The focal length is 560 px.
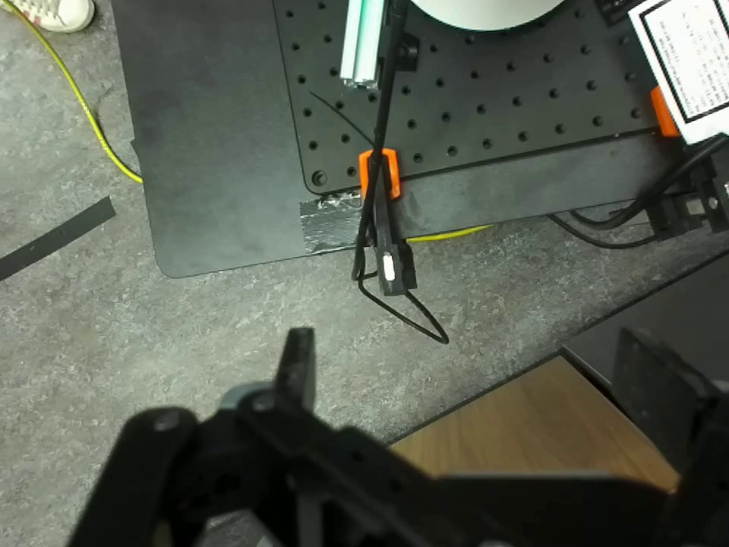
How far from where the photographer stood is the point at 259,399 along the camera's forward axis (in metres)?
0.114

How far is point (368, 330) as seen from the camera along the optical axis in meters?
1.272

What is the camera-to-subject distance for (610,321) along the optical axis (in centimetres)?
104.3

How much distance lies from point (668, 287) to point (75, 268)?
1.355 metres

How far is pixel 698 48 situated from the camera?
0.357 meters

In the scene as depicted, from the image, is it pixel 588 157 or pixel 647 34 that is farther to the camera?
pixel 588 157

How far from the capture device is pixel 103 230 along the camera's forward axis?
54.77 inches

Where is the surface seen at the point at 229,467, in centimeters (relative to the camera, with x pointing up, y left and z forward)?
(-3.9, 2.7, 11.2)

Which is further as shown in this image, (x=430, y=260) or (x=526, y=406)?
(x=430, y=260)

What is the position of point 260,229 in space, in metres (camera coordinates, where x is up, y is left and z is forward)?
(0.036, 0.086, 0.459)

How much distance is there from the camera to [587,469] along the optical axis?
61.3 cm

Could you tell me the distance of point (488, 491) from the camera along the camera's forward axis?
3.65 inches

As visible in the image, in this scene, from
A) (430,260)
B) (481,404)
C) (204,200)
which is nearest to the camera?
(204,200)

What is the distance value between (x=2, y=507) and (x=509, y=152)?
66.03 inches

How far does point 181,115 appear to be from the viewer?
1.535 feet

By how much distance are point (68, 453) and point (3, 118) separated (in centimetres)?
89.1

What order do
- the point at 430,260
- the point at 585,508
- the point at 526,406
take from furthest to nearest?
1. the point at 430,260
2. the point at 526,406
3. the point at 585,508

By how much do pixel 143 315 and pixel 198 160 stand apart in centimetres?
101.9

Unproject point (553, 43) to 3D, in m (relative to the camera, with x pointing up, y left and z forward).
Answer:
(0.170, -0.139, 0.414)

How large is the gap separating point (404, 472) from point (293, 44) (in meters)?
0.424

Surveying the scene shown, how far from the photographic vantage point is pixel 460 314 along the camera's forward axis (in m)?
1.236

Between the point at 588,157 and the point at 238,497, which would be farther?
the point at 588,157

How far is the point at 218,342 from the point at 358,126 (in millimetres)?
1009
